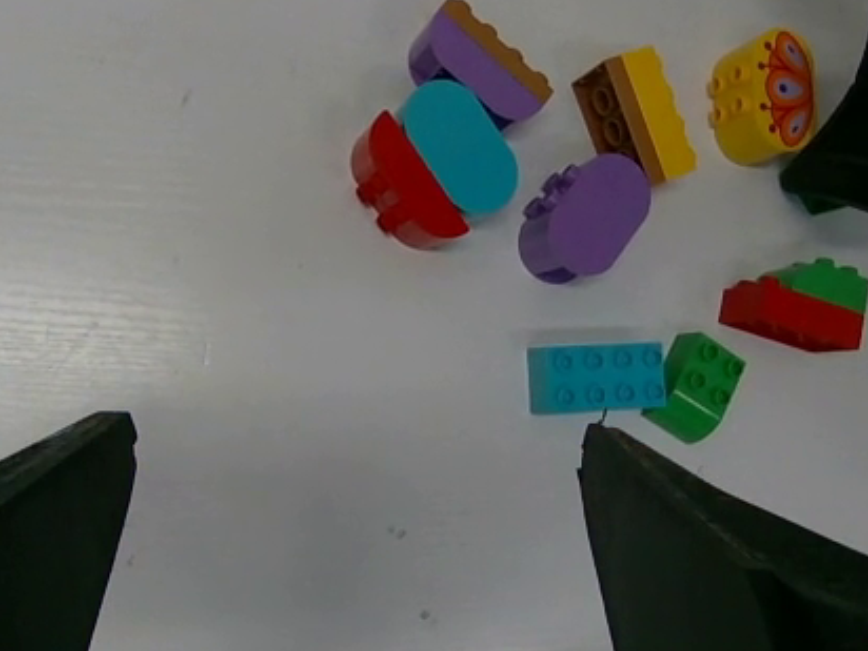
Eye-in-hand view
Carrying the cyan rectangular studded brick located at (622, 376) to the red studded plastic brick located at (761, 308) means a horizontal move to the right in the frame.
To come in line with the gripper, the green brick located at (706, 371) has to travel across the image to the left.
